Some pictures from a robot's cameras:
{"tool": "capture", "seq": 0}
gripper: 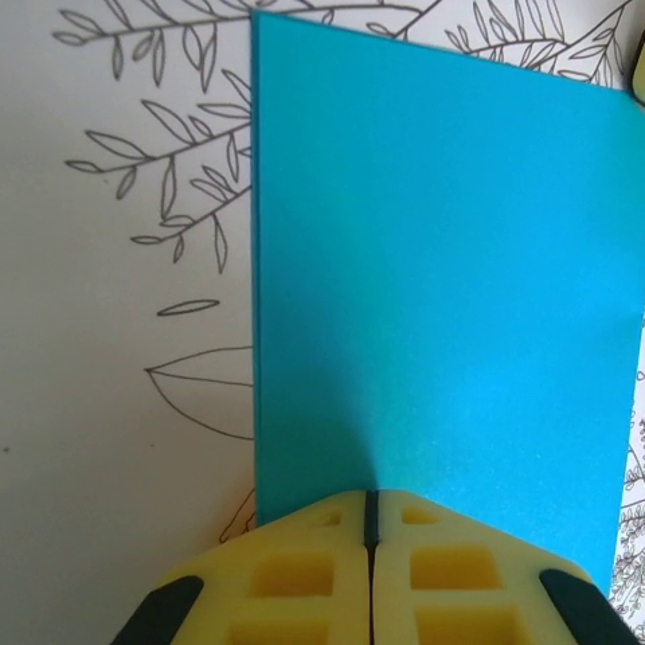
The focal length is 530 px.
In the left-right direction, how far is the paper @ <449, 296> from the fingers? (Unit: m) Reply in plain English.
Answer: That's 0.014 metres to the right.
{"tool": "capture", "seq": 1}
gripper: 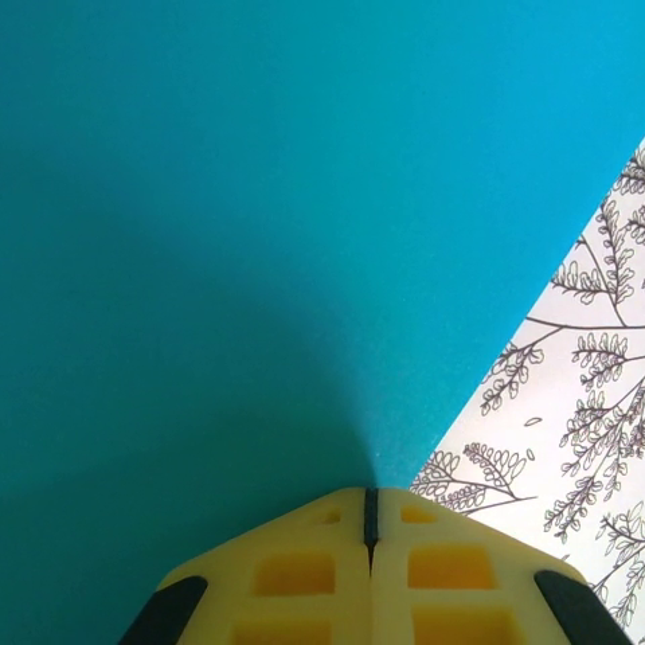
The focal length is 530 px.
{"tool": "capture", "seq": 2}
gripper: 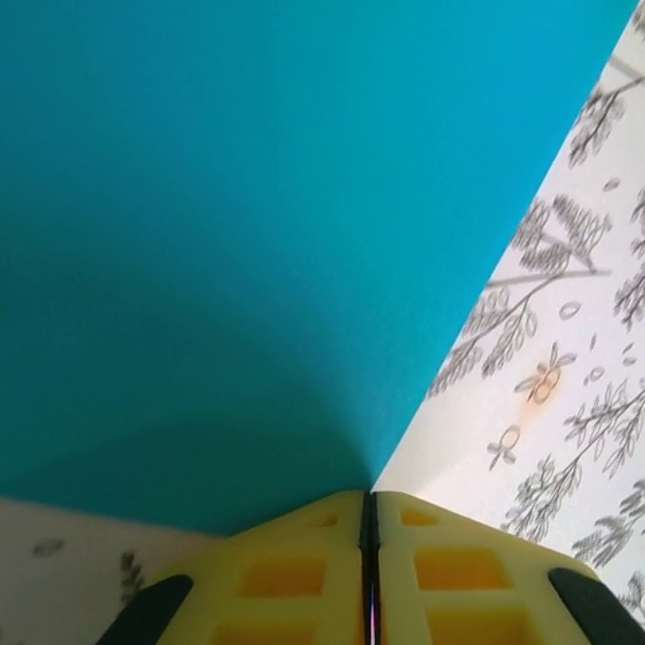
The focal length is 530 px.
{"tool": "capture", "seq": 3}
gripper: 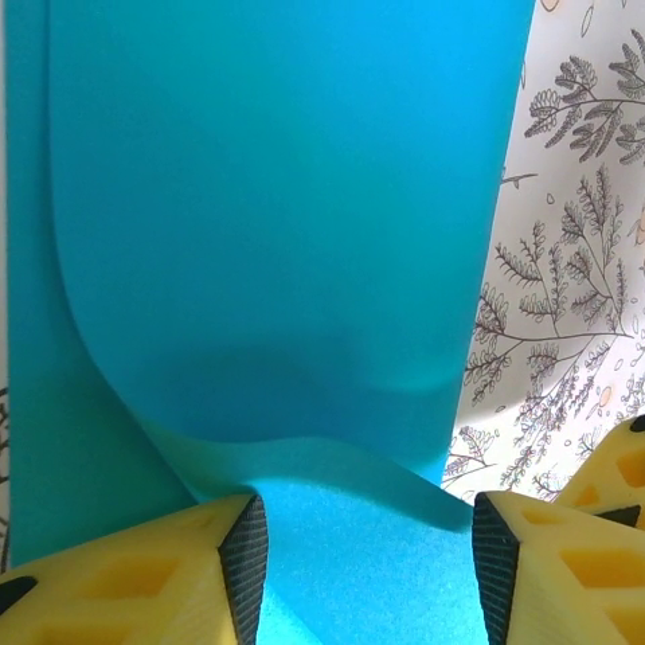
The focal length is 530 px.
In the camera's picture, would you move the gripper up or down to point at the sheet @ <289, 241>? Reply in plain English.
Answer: Needs to go up.
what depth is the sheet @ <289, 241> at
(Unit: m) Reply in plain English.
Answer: I'd say 0.089 metres.
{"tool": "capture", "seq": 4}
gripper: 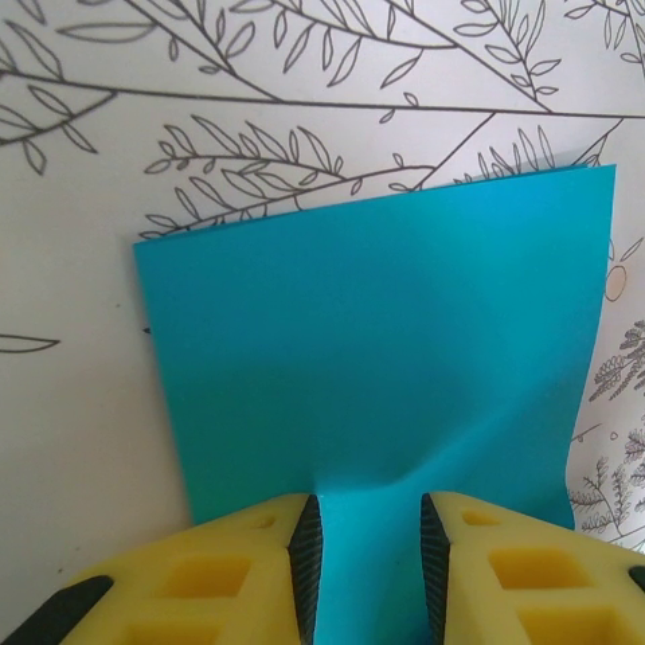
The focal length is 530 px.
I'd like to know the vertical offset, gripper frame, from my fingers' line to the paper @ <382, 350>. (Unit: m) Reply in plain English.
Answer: That's 0.028 metres up, gripper frame.
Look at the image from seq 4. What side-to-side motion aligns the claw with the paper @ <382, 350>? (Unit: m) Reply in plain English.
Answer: My estimate is 0.002 metres to the right.
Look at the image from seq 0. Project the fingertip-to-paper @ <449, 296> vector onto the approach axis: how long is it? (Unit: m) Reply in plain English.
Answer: About 0.015 metres, forward only.
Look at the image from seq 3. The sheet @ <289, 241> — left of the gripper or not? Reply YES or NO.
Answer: YES
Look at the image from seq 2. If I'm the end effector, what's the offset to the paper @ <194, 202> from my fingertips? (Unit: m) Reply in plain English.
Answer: 0.022 metres to the left, 0.057 metres up and 0.006 metres back.
